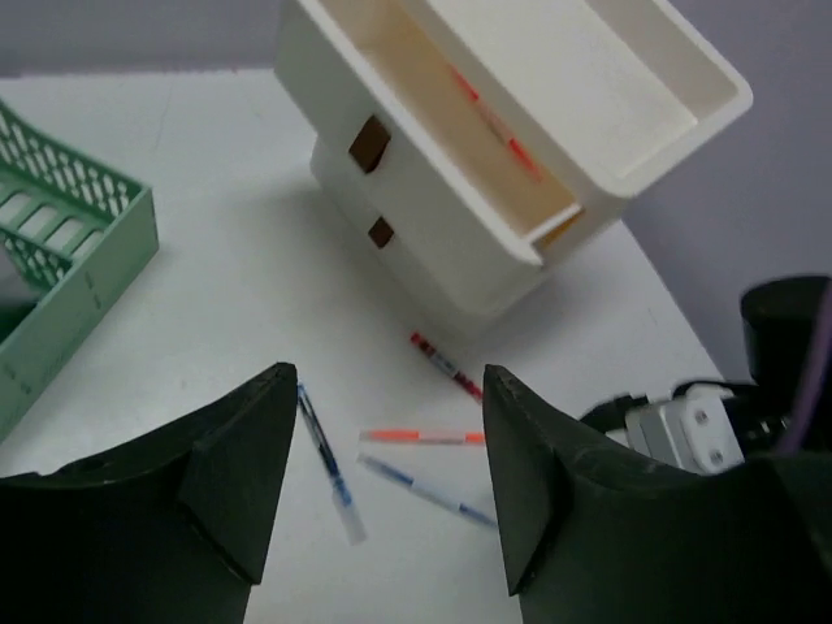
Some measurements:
finger-to-white drawer box at column 489, row 169 gap: 12 inches
